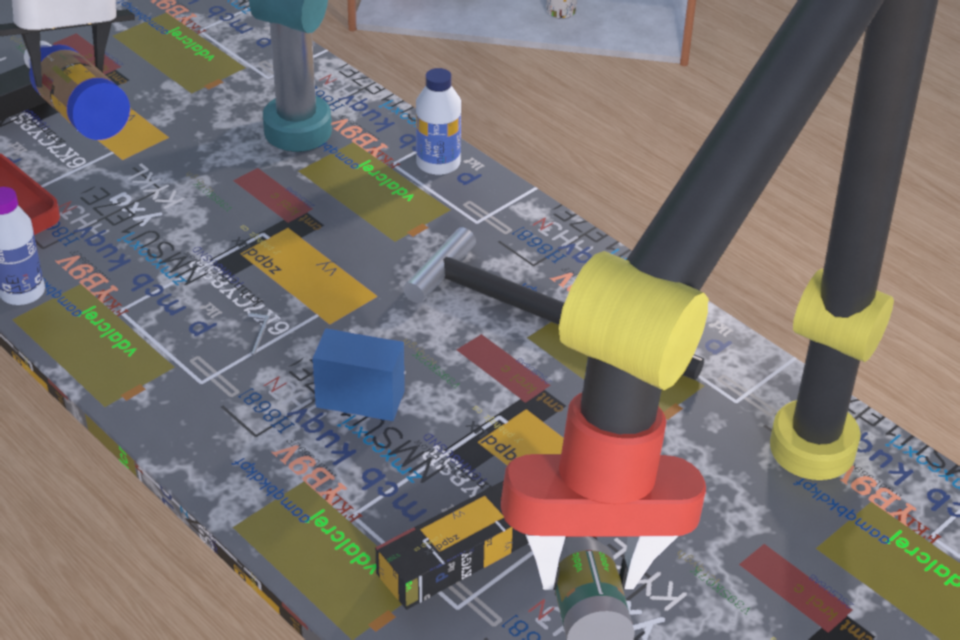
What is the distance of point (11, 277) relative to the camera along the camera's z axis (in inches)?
68.73

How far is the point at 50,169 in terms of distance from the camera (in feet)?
6.390

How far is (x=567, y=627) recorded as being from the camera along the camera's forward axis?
1.092m

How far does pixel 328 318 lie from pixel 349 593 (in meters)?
0.371

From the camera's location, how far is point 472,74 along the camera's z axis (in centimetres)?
337.6

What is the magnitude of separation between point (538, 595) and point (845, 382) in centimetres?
35.0

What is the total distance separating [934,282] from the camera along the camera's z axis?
9.603 feet

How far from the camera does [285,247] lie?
185.1 cm

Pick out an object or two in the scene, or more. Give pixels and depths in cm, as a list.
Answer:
- block [359, 374]: 162.2 cm

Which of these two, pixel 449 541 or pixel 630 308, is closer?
pixel 630 308

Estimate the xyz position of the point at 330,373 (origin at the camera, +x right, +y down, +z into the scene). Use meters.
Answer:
(-0.148, 0.053, 1.630)

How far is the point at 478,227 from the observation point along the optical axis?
1884 mm

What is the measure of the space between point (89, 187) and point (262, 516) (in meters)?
0.557

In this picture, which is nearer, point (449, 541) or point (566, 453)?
point (566, 453)

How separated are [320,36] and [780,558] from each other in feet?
7.180

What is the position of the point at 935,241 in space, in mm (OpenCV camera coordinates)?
(834, -144, 3011)

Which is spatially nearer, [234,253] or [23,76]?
[234,253]

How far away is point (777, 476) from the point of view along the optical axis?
63.46 inches
